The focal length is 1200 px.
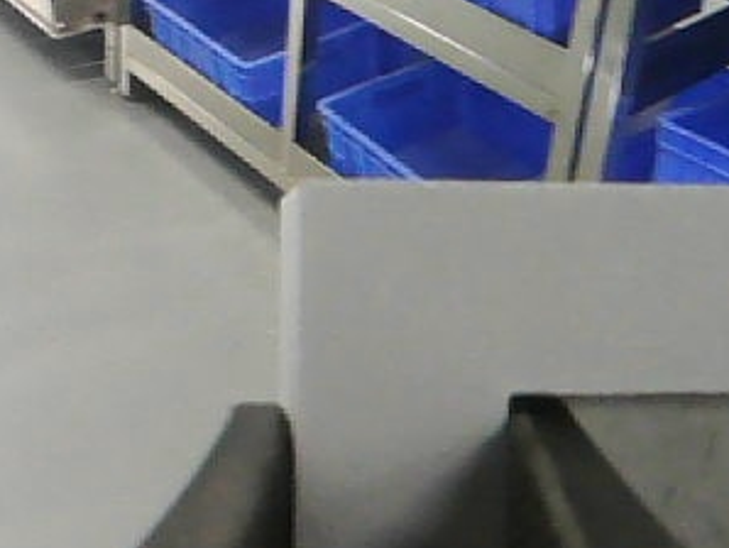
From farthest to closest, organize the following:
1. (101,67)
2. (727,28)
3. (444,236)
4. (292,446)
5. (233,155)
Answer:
1. (101,67)
2. (233,155)
3. (727,28)
4. (444,236)
5. (292,446)

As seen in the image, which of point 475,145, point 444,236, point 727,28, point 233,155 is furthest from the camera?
point 233,155

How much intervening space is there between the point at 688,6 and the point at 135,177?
45.93 inches

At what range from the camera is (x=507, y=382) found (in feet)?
0.56

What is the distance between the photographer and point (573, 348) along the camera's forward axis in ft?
0.56

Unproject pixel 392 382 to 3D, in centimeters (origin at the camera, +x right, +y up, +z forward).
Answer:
(0.3, -1.1, 12.5)

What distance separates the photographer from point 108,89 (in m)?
2.70

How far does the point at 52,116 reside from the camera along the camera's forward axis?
8.418 ft

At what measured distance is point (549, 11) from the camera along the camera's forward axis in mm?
1557

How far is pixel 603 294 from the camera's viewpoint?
0.569 feet

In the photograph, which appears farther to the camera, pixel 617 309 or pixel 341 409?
pixel 617 309

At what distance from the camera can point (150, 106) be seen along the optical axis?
263.9 centimetres

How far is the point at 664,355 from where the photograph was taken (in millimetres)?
173

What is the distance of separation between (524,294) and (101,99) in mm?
2589

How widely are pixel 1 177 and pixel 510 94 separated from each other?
3.654 ft

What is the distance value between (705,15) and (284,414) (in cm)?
161.7

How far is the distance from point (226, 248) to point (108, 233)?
213mm

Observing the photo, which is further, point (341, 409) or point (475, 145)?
point (475, 145)

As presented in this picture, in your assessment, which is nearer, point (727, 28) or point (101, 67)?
point (727, 28)

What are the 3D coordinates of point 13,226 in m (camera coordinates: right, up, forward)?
(-0.624, 0.086, 2.163)

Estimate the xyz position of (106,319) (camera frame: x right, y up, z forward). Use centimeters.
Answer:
(-41.1, -7.1, 194.5)

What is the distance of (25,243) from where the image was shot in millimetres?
2127
